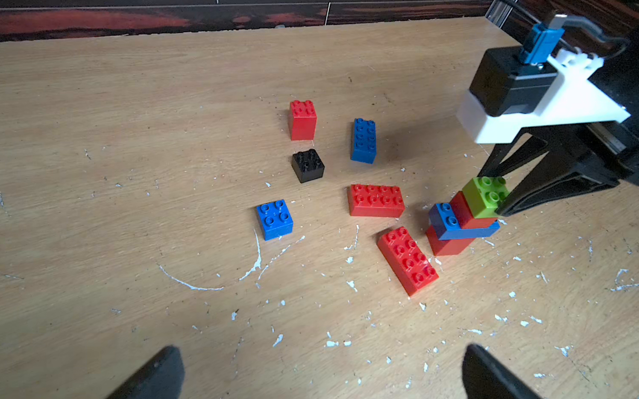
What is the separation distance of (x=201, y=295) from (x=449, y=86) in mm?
537

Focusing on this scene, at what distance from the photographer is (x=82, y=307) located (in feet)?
0.81

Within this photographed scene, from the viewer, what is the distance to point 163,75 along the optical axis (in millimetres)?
430

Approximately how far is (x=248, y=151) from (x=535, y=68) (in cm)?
30.1

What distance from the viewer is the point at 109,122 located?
1.193ft

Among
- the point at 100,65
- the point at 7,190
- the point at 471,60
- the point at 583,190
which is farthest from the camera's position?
the point at 471,60

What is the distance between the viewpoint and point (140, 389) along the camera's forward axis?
7.4 centimetres

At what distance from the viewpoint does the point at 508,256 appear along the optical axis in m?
0.36

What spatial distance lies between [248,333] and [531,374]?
0.898 ft

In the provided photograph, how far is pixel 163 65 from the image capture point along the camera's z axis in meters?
0.44

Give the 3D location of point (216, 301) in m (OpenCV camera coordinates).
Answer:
(-0.097, 0.090, 0.268)

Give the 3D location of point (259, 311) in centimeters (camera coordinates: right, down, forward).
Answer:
(-5.7, 9.8, 27.0)

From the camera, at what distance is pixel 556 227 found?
15.63 inches

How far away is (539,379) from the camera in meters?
0.28

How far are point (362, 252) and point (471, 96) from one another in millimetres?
188

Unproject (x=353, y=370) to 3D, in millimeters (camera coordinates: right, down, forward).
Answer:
(30, 142, 258)

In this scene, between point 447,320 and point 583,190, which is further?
point 447,320

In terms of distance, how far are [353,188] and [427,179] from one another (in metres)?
0.12

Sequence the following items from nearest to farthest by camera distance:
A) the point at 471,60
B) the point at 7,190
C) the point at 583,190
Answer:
1. the point at 583,190
2. the point at 7,190
3. the point at 471,60

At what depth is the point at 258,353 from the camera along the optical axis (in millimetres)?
252

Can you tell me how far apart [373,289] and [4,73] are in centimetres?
55.0

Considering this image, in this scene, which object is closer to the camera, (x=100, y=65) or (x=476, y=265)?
(x=476, y=265)

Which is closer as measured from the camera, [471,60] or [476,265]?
[476,265]
